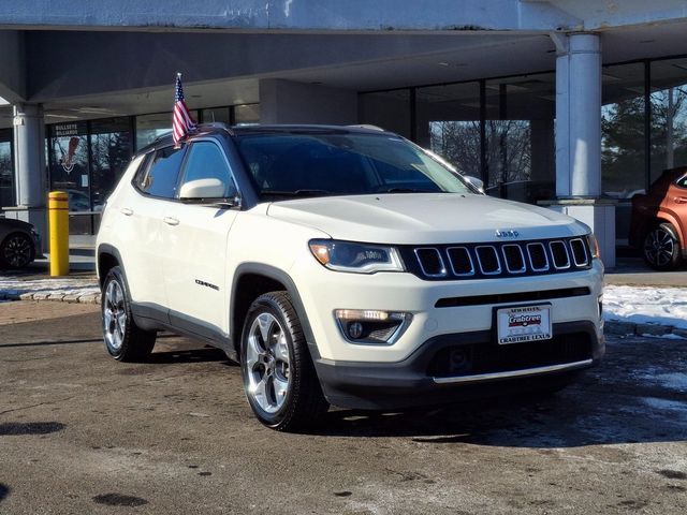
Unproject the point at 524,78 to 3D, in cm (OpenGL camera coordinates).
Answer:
(346, 342, -1797)

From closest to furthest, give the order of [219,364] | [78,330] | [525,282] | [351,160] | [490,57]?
[525,282] < [351,160] < [219,364] < [78,330] < [490,57]

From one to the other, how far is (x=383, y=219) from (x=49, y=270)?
12.7 m

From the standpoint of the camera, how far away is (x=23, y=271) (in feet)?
55.1

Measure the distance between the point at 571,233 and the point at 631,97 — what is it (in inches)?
498

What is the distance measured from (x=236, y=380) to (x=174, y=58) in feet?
40.4

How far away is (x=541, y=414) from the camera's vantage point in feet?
18.5

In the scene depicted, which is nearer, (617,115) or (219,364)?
(219,364)

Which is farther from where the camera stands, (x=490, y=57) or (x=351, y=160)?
(x=490, y=57)

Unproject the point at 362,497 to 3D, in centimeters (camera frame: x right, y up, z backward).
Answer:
(8, -108, -423)

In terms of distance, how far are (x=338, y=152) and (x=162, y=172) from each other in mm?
1622

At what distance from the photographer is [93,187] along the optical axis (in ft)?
81.8

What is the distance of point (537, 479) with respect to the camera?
443 cm

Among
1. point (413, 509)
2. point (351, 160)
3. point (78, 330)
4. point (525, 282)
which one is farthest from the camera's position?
point (78, 330)

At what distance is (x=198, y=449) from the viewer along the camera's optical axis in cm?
506

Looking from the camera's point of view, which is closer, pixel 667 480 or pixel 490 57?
pixel 667 480

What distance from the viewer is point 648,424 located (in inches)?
213

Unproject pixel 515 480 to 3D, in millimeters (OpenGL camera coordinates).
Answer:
(812, -1049, -4426)

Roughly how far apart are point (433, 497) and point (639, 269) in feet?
35.7

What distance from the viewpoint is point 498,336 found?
4746 mm

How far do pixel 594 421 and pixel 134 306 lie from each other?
3605 millimetres

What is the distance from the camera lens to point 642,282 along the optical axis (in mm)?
12070

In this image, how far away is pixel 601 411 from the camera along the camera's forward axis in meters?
5.74
